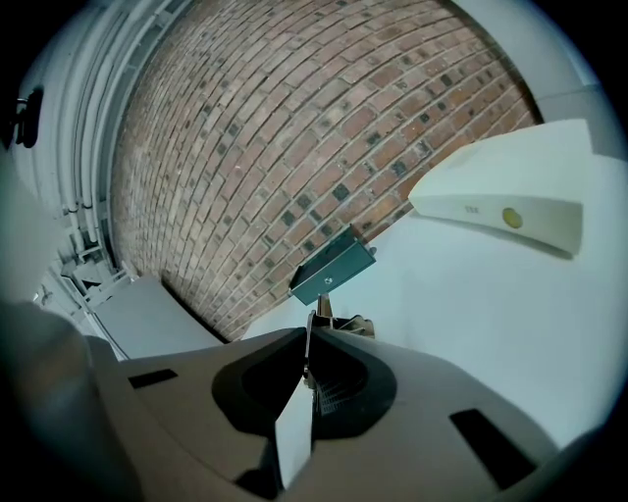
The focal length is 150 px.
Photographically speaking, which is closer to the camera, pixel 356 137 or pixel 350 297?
pixel 350 297

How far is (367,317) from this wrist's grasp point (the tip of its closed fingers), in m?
0.169

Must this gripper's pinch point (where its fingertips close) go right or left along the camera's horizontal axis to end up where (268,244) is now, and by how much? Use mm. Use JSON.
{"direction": "left", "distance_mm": 153}

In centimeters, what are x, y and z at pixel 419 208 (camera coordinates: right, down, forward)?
(24.7, -10.2, 28.9)

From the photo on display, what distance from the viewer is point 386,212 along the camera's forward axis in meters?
0.417

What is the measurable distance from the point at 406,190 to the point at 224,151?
0.612 meters

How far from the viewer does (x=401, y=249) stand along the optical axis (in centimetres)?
28.9

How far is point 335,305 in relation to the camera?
0.329m

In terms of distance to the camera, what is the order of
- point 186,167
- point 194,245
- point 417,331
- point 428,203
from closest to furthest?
point 417,331, point 428,203, point 186,167, point 194,245

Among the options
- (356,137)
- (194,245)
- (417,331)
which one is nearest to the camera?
(417,331)

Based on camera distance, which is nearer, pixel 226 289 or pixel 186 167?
pixel 186 167

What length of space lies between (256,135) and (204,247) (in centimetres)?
52.9

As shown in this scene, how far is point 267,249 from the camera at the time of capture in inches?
21.65

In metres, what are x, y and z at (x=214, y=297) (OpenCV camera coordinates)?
(-0.560, 0.258, 0.753)

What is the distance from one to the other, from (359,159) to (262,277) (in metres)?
0.564

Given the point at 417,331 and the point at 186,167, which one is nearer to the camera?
the point at 417,331

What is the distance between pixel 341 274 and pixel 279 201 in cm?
30.4

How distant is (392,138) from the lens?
326 millimetres

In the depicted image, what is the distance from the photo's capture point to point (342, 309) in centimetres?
29.7

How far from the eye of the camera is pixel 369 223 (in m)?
0.441

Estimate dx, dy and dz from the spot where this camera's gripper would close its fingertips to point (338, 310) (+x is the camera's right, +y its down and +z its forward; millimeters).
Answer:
(64, 71, 199)

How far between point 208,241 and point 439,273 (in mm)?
774

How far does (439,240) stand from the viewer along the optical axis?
0.708 feet

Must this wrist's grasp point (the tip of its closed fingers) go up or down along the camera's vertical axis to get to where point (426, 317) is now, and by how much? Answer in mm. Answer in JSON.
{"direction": "down", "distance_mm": 27}

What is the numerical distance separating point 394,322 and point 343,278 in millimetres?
191

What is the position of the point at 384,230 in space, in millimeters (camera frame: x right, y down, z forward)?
(229, -70, 439)

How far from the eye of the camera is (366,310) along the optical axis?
24.4 centimetres
